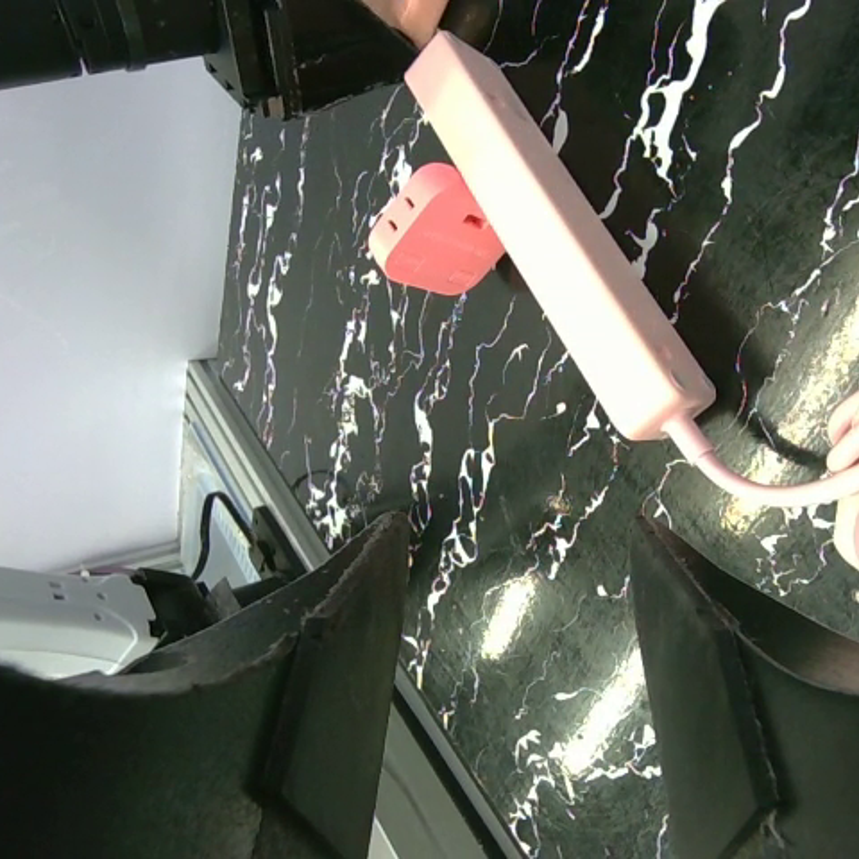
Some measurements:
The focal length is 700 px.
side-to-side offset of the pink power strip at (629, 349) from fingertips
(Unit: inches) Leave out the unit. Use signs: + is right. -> 1.5
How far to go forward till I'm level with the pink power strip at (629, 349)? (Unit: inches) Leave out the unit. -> 4.1
